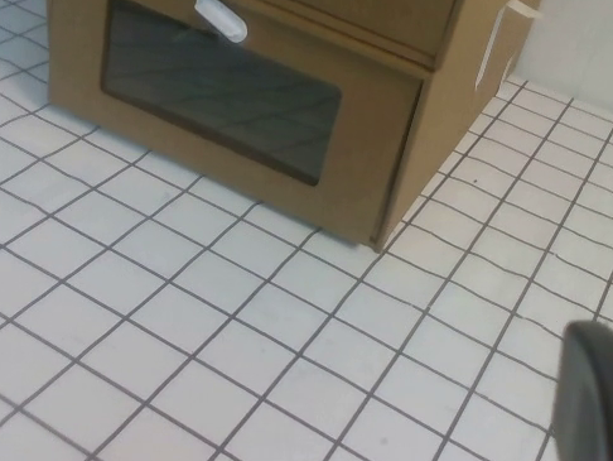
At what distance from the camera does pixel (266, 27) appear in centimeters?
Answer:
48.8 cm
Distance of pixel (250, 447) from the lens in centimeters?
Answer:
40.0 cm
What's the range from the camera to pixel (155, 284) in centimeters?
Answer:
47.8 cm
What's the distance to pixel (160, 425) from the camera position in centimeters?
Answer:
40.2 cm
